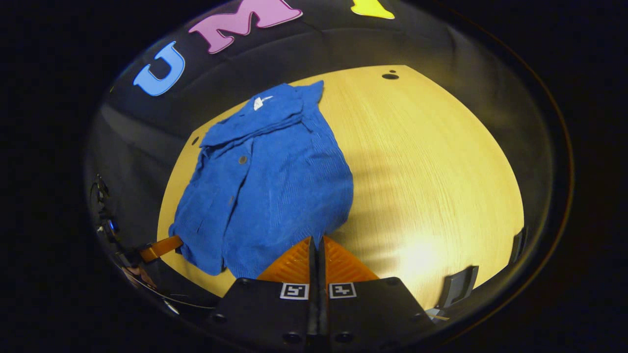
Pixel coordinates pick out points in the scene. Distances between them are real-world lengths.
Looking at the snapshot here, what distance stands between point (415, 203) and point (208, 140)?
1.726 feet

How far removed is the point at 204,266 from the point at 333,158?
35.3 cm

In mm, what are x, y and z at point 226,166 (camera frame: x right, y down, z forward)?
(-220, -40, 344)

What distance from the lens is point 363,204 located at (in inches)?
8.40

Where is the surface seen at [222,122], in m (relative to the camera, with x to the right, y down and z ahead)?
(-0.363, -0.258, 0.494)

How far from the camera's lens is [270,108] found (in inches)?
16.12

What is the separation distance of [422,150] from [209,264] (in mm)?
465

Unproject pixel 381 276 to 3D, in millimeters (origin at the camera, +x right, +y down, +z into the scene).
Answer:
(87, 142, 157)

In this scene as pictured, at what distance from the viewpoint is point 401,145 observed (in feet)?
0.779

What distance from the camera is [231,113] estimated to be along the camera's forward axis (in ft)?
1.781

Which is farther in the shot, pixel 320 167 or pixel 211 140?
pixel 211 140

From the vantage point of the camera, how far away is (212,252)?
0.226m

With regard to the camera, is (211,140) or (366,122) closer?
(366,122)

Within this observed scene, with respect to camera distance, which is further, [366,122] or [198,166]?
[198,166]

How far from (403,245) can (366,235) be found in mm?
55

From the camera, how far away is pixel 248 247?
0.214m

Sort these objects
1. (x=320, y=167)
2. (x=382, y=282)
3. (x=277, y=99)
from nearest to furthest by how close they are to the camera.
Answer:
(x=382, y=282) < (x=320, y=167) < (x=277, y=99)

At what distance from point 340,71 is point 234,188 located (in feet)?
1.823

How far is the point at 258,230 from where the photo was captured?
0.232m

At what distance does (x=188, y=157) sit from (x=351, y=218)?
2.235 feet

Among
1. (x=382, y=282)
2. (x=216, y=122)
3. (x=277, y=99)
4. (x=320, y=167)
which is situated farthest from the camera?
(x=216, y=122)

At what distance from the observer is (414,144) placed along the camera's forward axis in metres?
0.230

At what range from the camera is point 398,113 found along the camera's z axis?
0.272 metres
